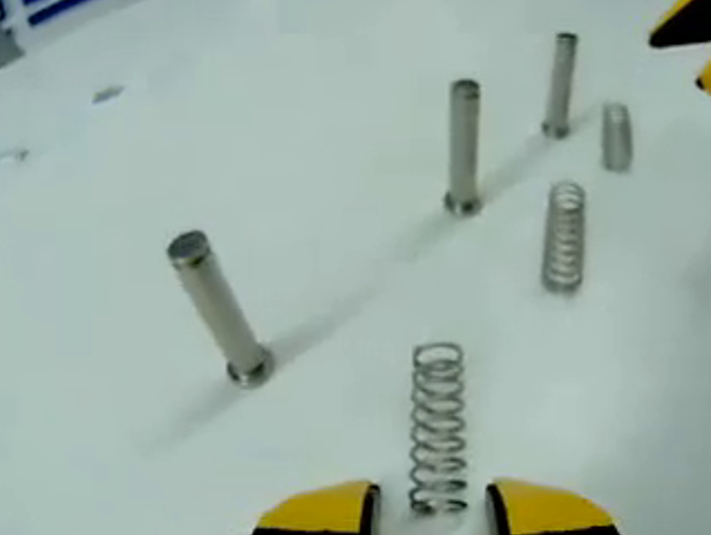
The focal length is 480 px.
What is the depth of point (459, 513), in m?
0.116
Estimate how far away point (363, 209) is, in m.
0.209
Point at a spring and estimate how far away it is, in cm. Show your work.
Pixel: (439, 421)
Edges: (410, 429), (466, 429)
Apparent span = 466 - 410 = 56 px
True span ≈ 1.7 cm
Depth = focal length * true span / apparent span = 480 * 1.7 / 56 = 14.6 cm
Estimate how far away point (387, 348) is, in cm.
15.7
